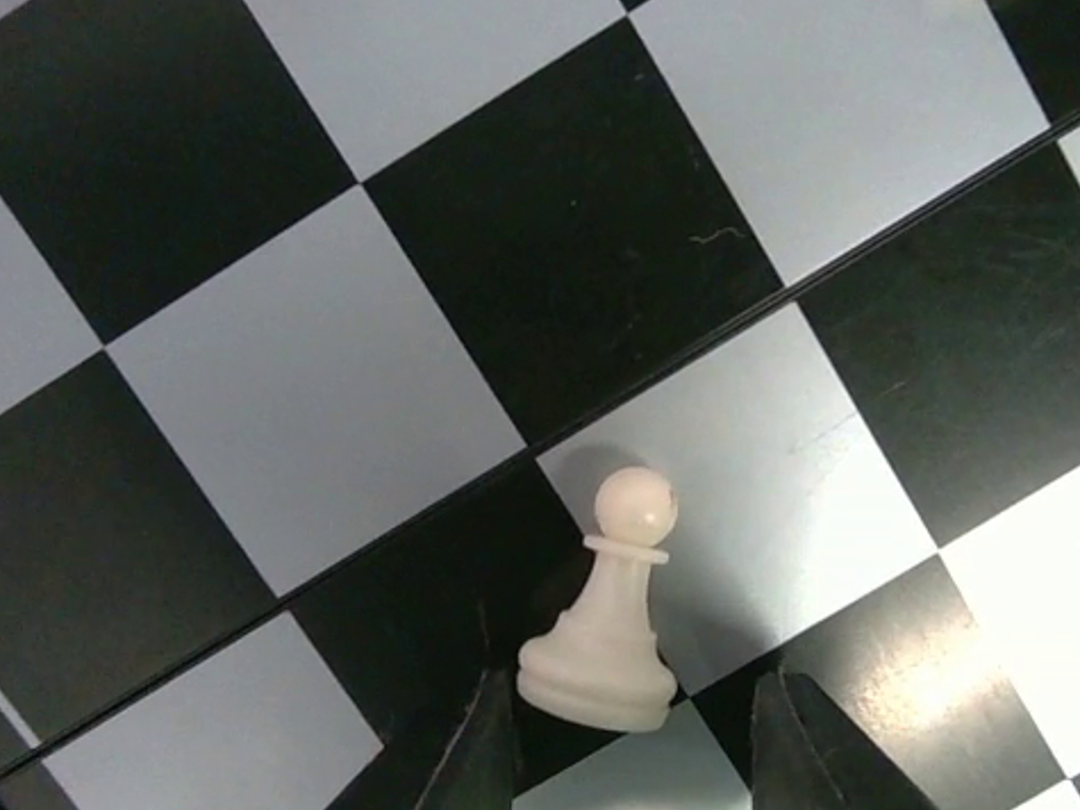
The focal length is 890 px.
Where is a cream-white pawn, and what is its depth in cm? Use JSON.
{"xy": [594, 674], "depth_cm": 8.7}
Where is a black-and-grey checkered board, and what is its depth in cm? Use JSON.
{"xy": [360, 196], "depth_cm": 8.9}
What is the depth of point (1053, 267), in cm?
9.2
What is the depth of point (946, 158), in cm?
9.1
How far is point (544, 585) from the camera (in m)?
0.10
